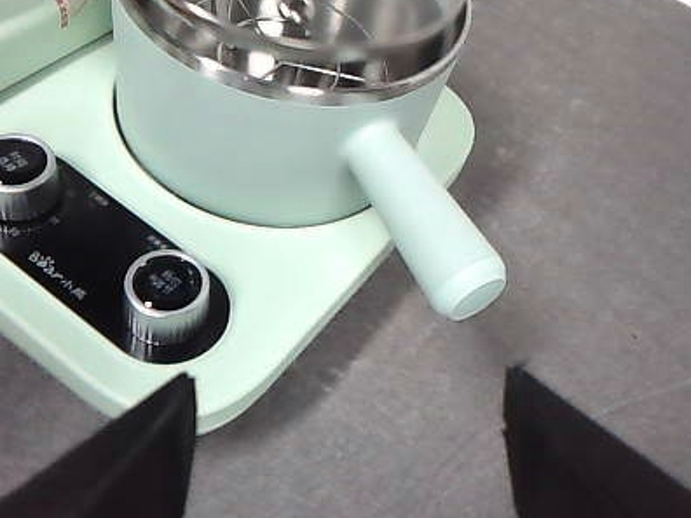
Tell me if the pot seen at column 224, row 70 is on the right or left side of the gripper as shown in the photo. Answer in JSON. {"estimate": "left"}
Should the handle seen at column 458, row 267 be moved right in order to line up with the stationary gripper? Answer in JSON. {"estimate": false}
With respect to the image's vertical axis, is the handle seen at column 458, row 267 displaced down or up from the pot seen at column 224, row 70? Answer in JSON. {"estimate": "down"}
